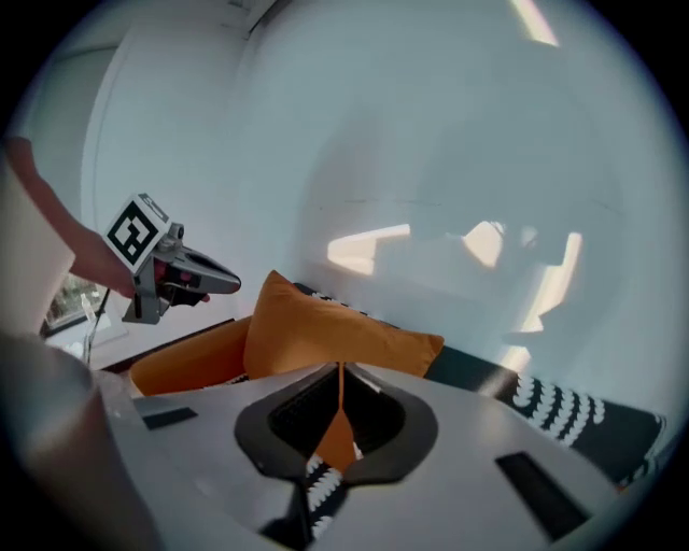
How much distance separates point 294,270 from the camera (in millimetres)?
600

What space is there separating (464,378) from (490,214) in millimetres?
322

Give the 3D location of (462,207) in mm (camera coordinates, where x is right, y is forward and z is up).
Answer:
(213, 240, 131)

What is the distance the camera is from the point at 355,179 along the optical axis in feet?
1.171

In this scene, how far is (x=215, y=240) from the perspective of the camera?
98.2 centimetres

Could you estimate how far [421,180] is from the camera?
271 mm

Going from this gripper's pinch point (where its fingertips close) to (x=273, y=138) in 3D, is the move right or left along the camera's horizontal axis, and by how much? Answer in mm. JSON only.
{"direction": "left", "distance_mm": 270}

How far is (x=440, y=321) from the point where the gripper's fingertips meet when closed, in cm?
30.3

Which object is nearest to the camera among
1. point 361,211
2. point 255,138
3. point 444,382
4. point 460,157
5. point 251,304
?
point 460,157

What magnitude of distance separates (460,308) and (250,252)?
0.901m

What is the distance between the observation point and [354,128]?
31.6 centimetres

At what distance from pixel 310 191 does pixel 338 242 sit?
191 millimetres

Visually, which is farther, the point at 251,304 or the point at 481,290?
the point at 251,304

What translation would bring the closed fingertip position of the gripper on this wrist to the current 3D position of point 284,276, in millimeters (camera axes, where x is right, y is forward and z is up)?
(-236, 539, 69)

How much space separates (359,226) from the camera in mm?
389

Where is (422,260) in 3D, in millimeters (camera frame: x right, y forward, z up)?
(162, 314, 39)

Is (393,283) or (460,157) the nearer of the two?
(460,157)

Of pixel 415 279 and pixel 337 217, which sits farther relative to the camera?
pixel 337 217

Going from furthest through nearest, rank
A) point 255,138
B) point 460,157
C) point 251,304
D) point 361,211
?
point 251,304 → point 255,138 → point 361,211 → point 460,157

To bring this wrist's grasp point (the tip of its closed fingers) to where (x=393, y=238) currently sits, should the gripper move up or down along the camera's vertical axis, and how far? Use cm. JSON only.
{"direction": "up", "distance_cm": 14.5}

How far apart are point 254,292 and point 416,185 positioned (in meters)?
0.901

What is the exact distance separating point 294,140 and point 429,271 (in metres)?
0.589

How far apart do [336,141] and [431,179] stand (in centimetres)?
27.6

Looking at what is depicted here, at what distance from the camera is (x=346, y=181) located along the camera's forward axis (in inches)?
14.76

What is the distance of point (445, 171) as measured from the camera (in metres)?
0.239

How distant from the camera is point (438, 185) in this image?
0.255 metres

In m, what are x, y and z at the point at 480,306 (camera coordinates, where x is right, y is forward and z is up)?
(0.265, 0.258, -0.051)
